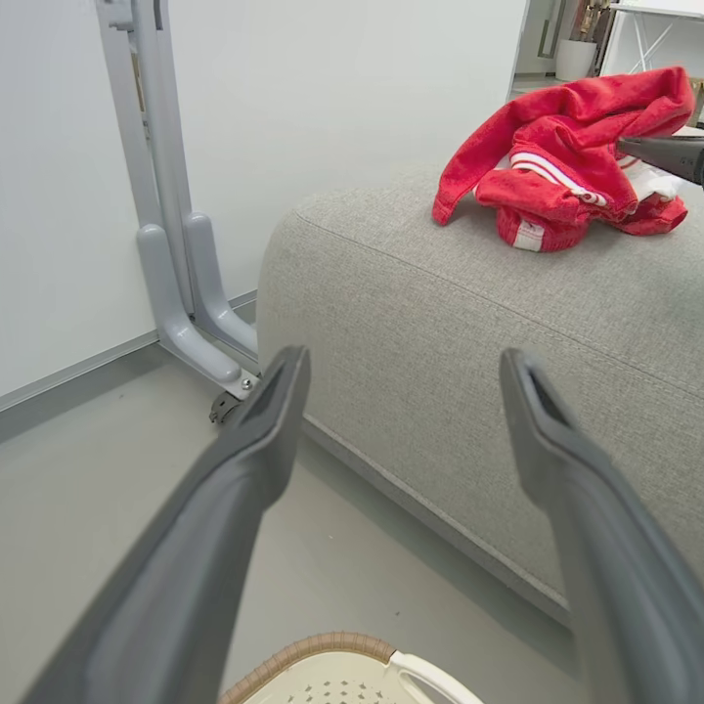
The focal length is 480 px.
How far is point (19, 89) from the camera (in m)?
0.467
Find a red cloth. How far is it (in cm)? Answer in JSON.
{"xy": [561, 189], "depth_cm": 36.5}
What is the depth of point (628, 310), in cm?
34.7
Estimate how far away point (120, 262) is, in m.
0.629
